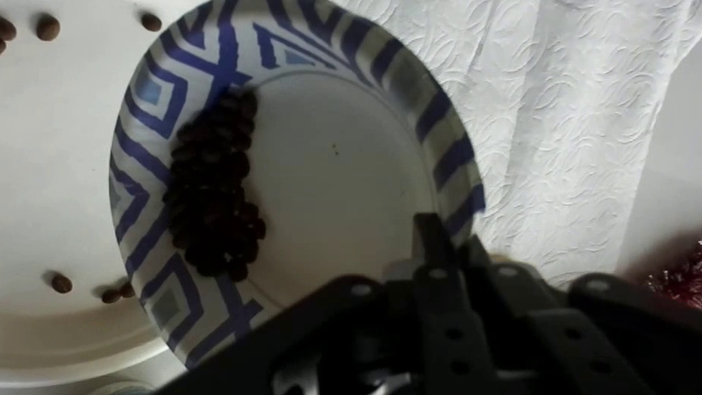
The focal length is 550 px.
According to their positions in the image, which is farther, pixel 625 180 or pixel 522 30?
pixel 625 180

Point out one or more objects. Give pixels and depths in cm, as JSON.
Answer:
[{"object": "white plate", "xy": [32, 213], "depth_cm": 26.4}, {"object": "smaller bowl", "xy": [347, 153], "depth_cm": 18.5}]

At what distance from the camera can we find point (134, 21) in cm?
25.4

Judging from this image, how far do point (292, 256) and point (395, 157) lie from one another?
0.186 ft

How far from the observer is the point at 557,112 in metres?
0.422

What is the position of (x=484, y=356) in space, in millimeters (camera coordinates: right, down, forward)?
(22, 26, 93)

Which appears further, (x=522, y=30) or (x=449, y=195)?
(x=522, y=30)

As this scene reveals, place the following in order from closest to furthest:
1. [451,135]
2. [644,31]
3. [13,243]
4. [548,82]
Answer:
[451,135]
[13,243]
[548,82]
[644,31]

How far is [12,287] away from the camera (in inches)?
10.63

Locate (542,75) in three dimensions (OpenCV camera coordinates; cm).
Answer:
(13.9, -8.9, 40.2)

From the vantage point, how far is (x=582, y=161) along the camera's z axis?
1.502 ft

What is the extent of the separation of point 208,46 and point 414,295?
0.345 feet

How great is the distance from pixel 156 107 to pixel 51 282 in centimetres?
14.5

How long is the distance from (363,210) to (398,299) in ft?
0.214

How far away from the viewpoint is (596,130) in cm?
45.8

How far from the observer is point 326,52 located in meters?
0.166

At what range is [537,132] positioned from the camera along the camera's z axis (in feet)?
1.372

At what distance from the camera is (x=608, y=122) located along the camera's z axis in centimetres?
46.3
